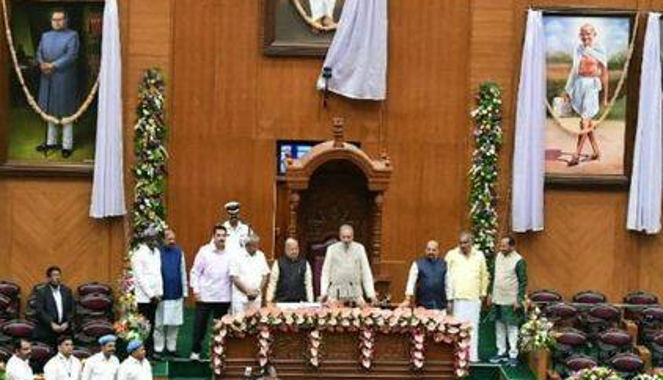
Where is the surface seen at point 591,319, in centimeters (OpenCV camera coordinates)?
(366, 182, 2802)

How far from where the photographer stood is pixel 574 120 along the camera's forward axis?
30.1 m

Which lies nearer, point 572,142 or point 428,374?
point 428,374

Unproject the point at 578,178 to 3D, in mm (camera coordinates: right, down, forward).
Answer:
(3747, -178, 30113)

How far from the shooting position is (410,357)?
25193 mm

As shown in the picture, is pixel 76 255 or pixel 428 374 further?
pixel 76 255

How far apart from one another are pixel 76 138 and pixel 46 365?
5.73 meters

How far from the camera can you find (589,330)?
92.0 ft

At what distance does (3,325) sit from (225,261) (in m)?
3.09

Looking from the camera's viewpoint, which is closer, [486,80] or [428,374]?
[428,374]

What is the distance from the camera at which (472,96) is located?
2997cm

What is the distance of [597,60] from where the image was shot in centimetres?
3002

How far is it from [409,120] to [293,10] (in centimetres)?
241

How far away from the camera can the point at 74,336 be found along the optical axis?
26854mm

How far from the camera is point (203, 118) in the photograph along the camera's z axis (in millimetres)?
29863

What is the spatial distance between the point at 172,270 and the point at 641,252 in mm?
7708

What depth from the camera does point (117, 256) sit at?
29.8m

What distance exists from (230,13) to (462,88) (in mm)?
3671

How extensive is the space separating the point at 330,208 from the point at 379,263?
42.1 inches

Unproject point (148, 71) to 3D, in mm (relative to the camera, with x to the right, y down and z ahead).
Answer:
(-2707, -1755, 29522)

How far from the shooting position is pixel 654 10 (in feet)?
98.3
